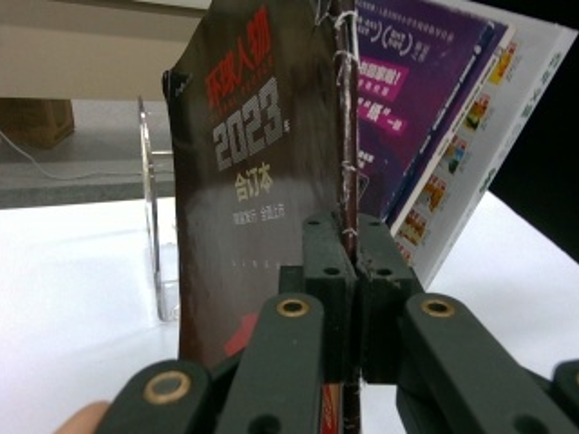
farther target (pixel (64, 31), pixel (449, 223)) = pixel (64, 31)
distance camera to pixel (507, 237) (centimeters) = 51.7
pixel (371, 98) range from camera (centimeters) = 28.6
distance between pixel (494, 44) and pixel (449, 223) (centimeters) = 14.5
